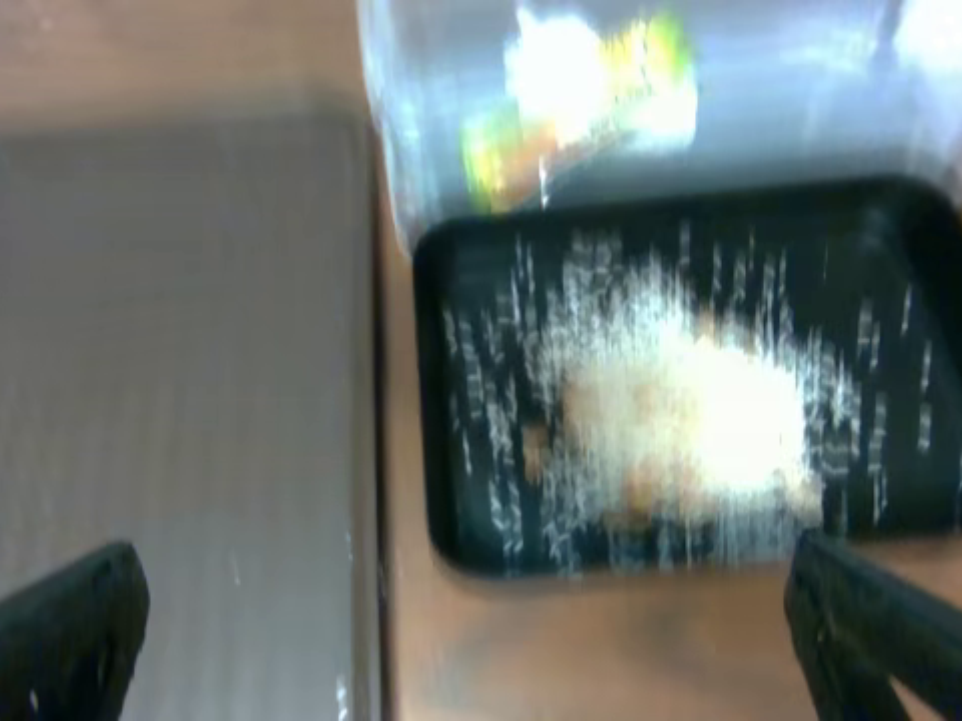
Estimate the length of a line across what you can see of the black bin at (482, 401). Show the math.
True size ≈ 18.4 cm
Edge pixels: (728, 190), (767, 558)
Size in the image = √((767 - 728)² + (558 - 190)²) = 370 px
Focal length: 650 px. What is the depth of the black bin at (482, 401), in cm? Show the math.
Depth = focal length · true size / size in the image = 650 · 18.4 / 370 = 32.3 cm
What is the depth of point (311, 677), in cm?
28.7
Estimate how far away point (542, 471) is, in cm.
31.6
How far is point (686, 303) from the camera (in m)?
0.347
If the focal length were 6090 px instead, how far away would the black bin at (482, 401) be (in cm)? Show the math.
Depth = focal length · true size / size in the image = 6090 · 18.4 / 370 = 302.9 cm
